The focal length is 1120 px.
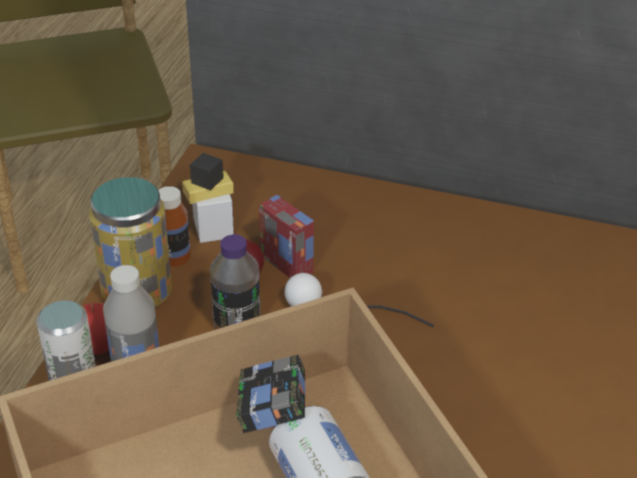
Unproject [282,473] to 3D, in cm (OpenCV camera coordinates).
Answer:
(-3.8, 25.3, 120.9)

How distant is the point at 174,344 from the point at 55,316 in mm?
133

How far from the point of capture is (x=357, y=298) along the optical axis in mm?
1250

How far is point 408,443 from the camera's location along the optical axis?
1.213 metres

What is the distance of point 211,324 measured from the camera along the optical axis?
1.386m

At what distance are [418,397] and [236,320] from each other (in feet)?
0.939

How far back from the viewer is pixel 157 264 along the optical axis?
1363 millimetres

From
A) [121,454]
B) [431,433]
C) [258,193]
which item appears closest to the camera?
[431,433]

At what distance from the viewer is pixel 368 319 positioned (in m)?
1.225

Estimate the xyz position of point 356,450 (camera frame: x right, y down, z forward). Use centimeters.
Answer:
(4.2, 23.3, 123.4)

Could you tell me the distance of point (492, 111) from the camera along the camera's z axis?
154.2 cm

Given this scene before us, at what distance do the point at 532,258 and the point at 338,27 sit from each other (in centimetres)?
40.8

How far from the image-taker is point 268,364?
122.2cm

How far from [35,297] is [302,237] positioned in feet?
4.980

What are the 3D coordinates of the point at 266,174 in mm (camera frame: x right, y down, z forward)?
(-75, -94, 1623)

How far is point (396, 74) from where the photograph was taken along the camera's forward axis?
1550 millimetres

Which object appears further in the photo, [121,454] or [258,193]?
[258,193]

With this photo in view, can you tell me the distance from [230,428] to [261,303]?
20.6 centimetres

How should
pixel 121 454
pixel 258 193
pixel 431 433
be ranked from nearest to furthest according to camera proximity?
pixel 431 433 < pixel 121 454 < pixel 258 193

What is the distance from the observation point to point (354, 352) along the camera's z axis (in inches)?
50.93

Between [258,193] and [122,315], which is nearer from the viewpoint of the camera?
[122,315]

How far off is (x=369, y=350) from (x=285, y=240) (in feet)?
0.756
